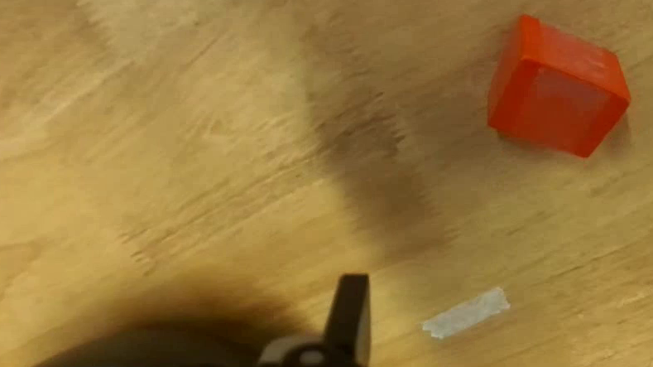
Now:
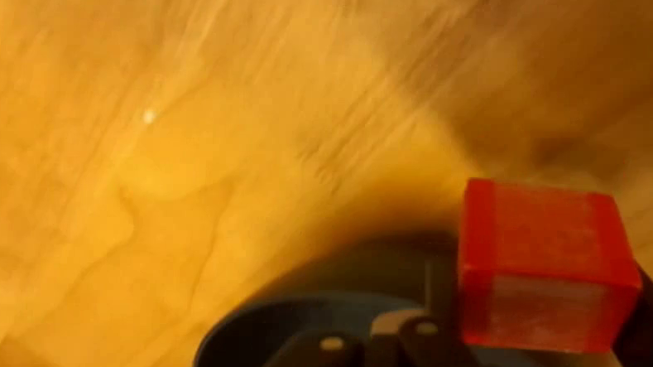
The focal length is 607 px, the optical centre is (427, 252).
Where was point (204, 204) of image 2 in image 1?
out of view
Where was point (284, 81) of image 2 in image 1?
[126, 170]
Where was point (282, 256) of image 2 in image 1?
[73, 324]
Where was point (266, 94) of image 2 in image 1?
[104, 176]
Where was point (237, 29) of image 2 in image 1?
[93, 117]
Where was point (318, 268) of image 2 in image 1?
[121, 341]
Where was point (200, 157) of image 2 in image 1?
[12, 216]
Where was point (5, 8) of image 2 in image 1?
out of view
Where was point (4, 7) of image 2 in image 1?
out of view
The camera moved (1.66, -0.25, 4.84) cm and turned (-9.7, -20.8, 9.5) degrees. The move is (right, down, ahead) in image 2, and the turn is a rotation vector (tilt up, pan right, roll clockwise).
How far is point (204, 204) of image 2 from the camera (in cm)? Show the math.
In image 1: out of view, so can't triangulate
Estimated depth ≈ 27.6 cm
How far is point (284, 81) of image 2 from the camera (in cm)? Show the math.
In image 1: (126, 170)
Lens distortion: small
Without the rotation = (126, 170) rotated by (9.7, 20.8, -9.5) degrees = (346, 106)
Disparity in x = 346 - 284 = 62 px
Pixels from centre = 346 - 427 = -81 px
Depth = (focal length × move right - pixels from centre × move ahead) / disparity = (607 × 1.66 - (-81) × 4.84) / 62 = (1007.62 - (-392.04)) / 62 = 1399.66 / 62 = 22.6 cm
